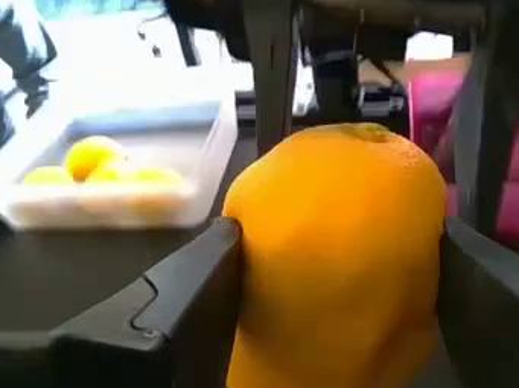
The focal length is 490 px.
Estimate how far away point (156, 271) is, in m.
0.075
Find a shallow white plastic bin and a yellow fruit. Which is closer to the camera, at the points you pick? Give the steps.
Shallow white plastic bin: pixel (175, 136), depth ≈ 64.0 cm
Yellow fruit: pixel (95, 149), depth ≈ 55.4 cm
Comparison: 55.4 < 64.0
Answer: yellow fruit
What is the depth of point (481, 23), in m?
0.171
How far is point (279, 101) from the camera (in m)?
0.174
